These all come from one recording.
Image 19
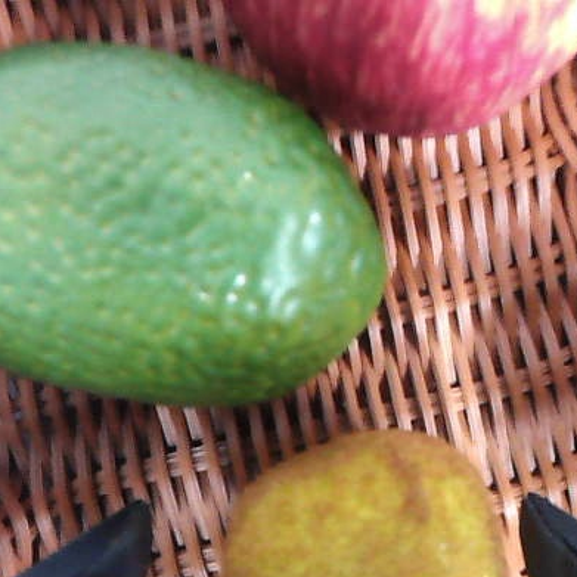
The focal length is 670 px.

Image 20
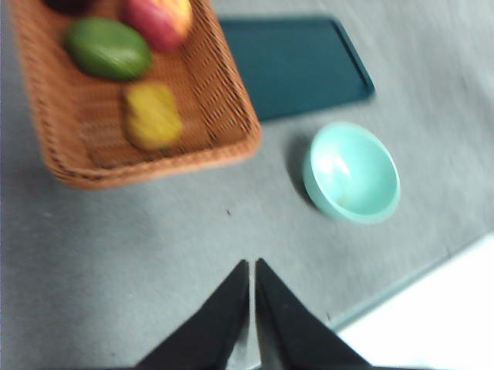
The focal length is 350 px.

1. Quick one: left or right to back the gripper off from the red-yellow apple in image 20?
right
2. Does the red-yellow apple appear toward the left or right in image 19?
right
